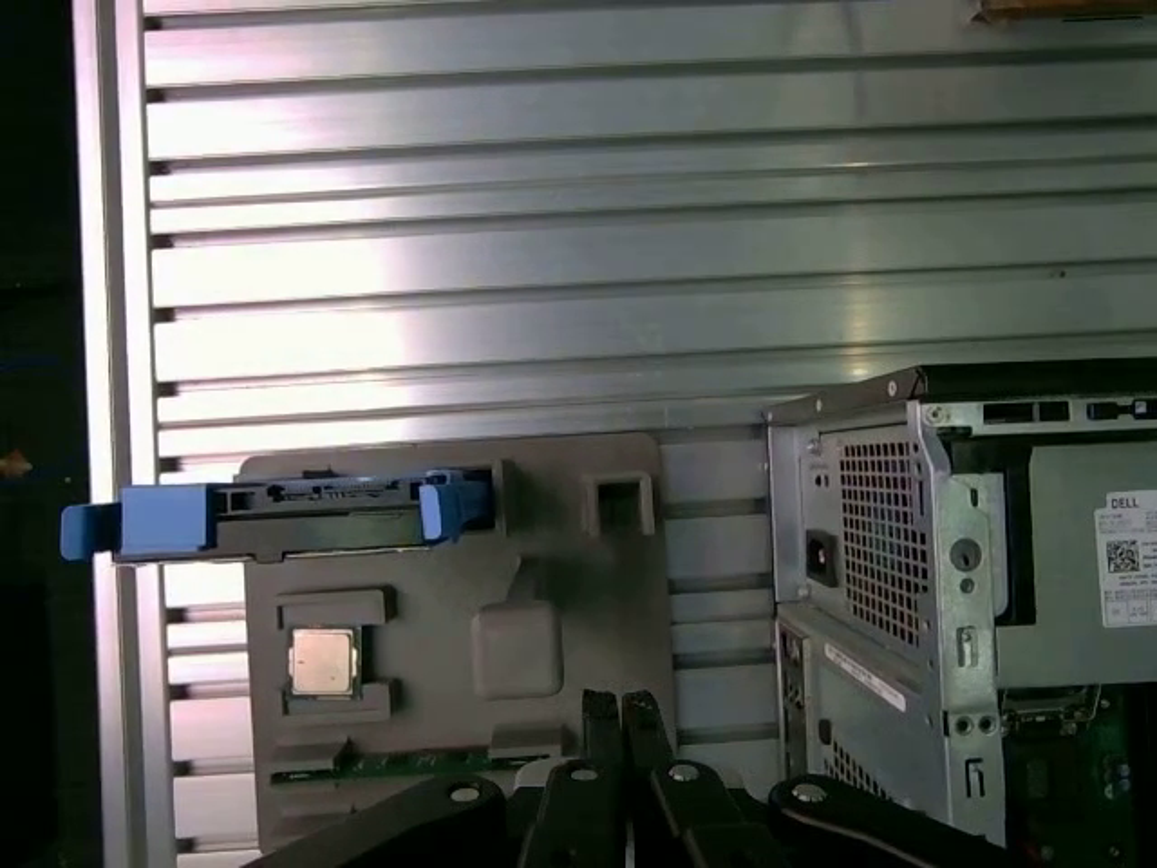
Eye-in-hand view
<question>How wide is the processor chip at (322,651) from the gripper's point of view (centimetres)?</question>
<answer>3.5 cm</answer>
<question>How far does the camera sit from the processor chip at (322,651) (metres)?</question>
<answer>0.354 m</answer>
